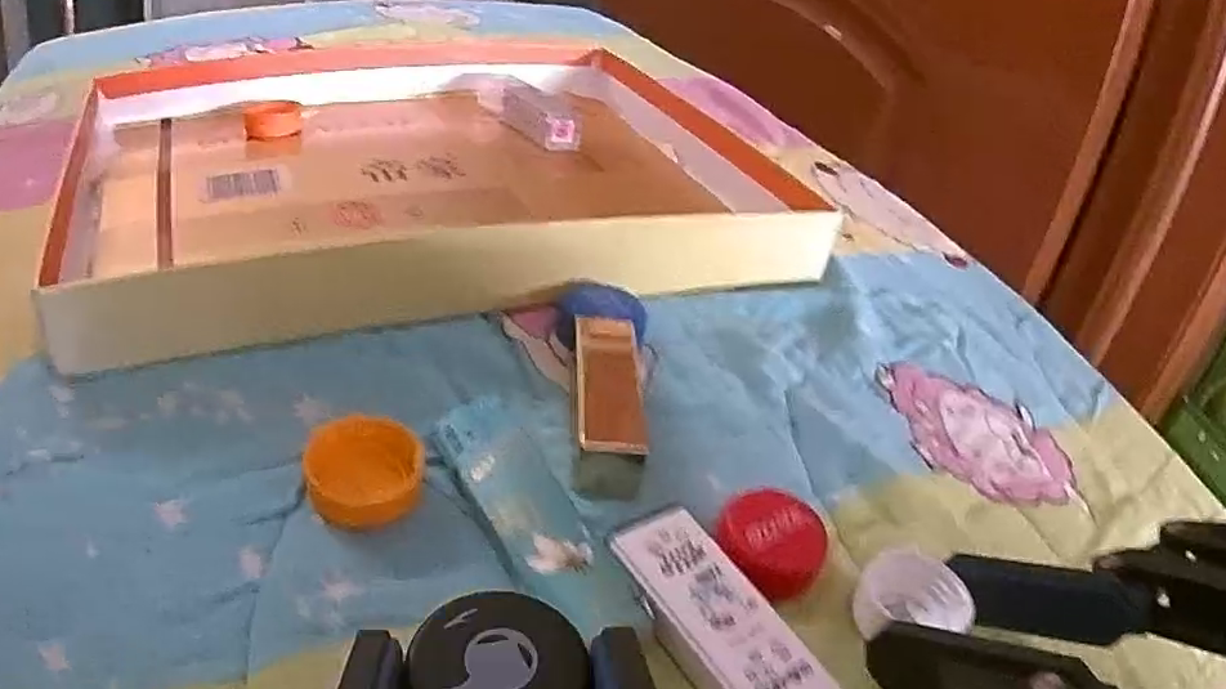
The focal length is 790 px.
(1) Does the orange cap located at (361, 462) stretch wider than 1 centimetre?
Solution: yes
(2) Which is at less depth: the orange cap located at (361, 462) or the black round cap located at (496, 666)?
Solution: black round cap
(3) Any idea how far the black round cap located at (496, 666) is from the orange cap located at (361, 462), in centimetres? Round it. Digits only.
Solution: 9
